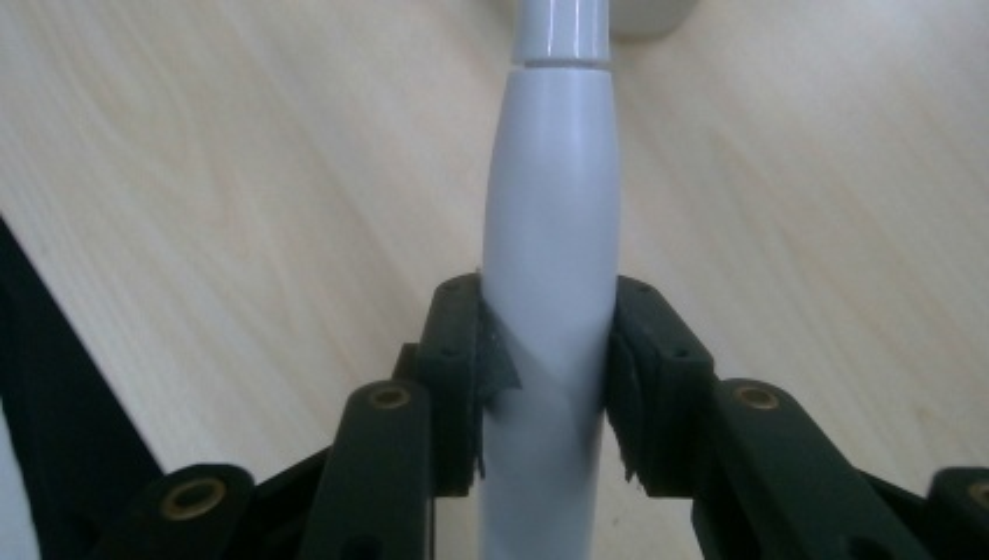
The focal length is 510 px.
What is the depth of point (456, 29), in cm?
21.6
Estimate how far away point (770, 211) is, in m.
0.22
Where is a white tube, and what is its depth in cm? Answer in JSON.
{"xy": [551, 222], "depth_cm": 8.2}
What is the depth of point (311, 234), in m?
0.20
